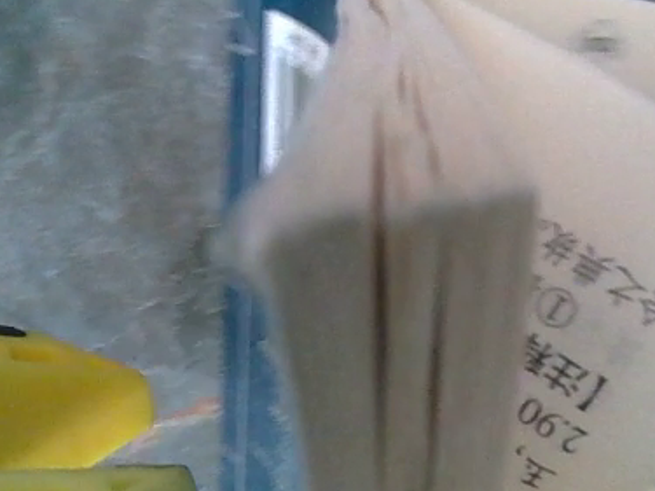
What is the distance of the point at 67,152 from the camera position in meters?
0.195

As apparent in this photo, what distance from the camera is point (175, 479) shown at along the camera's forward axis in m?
0.125

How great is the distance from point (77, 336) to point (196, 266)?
6.7cm

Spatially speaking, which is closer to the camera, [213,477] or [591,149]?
[591,149]

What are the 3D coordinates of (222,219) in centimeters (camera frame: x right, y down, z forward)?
(-2.4, -0.6, 16.5)

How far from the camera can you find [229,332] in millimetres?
174

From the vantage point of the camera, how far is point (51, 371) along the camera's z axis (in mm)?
167

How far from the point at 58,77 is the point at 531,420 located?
0.155 meters

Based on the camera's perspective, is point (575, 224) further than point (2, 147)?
No

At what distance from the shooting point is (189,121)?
0.532 ft

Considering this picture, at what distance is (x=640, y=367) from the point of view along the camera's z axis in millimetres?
77

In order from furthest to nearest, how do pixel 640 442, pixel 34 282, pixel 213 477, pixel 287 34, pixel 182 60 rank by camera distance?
pixel 34 282 > pixel 213 477 > pixel 182 60 > pixel 287 34 > pixel 640 442

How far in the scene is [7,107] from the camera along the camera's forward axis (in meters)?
0.207

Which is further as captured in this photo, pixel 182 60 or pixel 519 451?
pixel 182 60

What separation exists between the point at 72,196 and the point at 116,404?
61 millimetres

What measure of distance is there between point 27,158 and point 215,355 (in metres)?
0.082

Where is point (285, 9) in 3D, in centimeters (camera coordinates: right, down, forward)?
(-0.7, -4.3, 13.1)

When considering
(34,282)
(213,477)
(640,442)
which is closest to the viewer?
(640,442)

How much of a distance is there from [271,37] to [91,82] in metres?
0.066

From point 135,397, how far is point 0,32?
104mm

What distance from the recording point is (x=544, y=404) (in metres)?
0.080

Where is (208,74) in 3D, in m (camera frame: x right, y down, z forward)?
(-0.025, -0.036, 0.155)

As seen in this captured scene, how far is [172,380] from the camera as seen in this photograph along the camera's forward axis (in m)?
0.196
